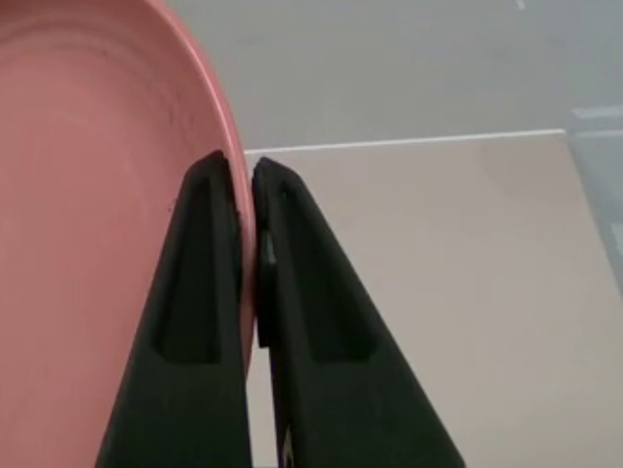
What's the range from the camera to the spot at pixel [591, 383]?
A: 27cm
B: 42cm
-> B
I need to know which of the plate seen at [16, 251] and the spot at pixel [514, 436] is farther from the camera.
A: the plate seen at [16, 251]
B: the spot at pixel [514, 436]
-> B
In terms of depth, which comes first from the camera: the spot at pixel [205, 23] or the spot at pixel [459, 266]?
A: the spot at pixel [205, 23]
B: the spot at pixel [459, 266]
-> B
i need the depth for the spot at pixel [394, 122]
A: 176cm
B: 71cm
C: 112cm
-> B
